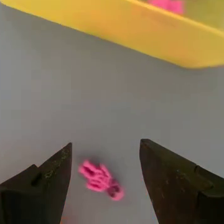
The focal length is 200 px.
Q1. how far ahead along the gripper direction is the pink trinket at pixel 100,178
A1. 20 mm

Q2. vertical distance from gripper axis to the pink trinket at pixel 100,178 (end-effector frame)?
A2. down 35 mm

